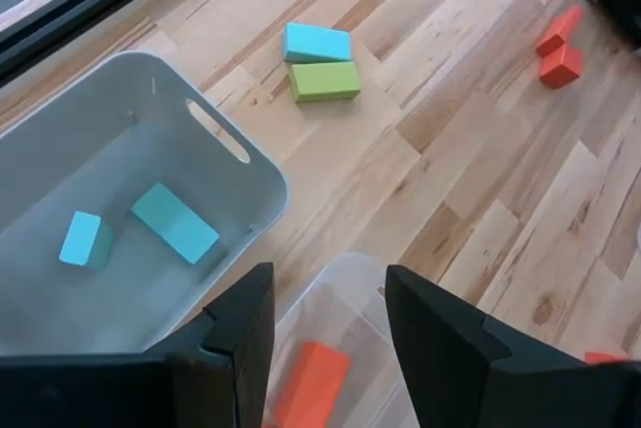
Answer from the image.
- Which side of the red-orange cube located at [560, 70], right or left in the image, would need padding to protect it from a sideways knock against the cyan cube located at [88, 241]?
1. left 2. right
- 1
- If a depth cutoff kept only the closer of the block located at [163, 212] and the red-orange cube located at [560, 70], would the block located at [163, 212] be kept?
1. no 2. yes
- 2
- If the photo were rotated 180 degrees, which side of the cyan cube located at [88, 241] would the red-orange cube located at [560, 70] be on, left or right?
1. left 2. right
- 1
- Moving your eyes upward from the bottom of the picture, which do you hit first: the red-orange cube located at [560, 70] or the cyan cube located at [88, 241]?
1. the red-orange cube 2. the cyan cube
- 2
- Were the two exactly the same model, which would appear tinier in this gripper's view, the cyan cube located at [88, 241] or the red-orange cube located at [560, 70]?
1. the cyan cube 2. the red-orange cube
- 2
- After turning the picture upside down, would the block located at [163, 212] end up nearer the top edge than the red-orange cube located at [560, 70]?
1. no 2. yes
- 2
